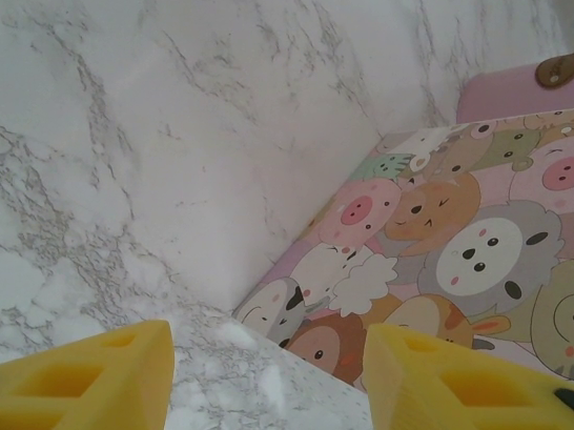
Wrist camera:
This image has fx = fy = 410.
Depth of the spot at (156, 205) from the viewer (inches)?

Around 9.8 inches.

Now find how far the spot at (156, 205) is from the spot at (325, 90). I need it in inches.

Close to 6.3 inches.

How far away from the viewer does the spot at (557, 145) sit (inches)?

Estimated at 9.2 inches.

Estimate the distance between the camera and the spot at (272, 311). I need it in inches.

10.4 inches or so.

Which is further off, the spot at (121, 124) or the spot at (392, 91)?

The spot at (392, 91) sits farther back.

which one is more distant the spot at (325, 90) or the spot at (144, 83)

The farther one is the spot at (325, 90).

